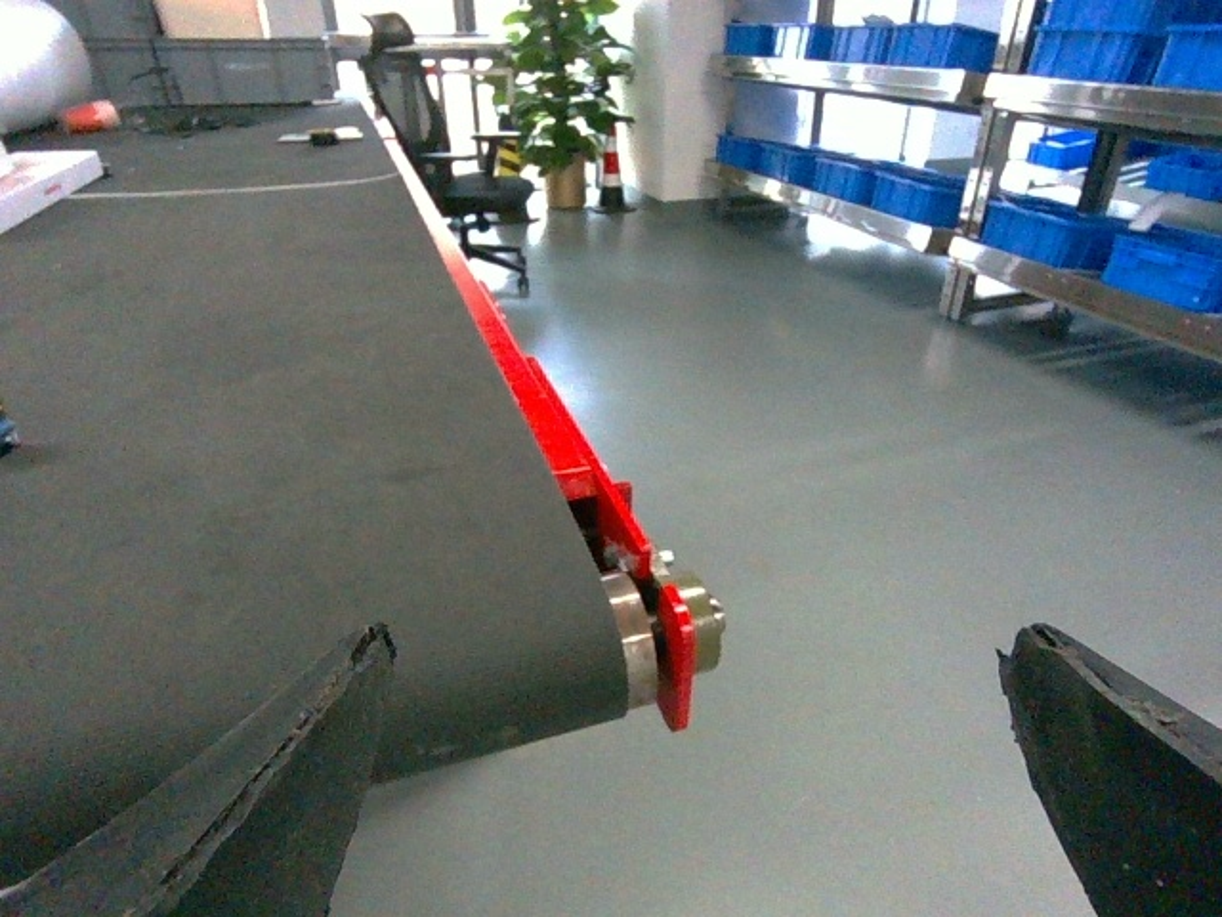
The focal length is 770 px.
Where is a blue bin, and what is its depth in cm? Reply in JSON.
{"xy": [1114, 56], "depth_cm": 226.2}
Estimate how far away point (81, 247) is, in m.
1.087
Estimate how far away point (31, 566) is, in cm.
46.4
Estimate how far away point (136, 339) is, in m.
0.797
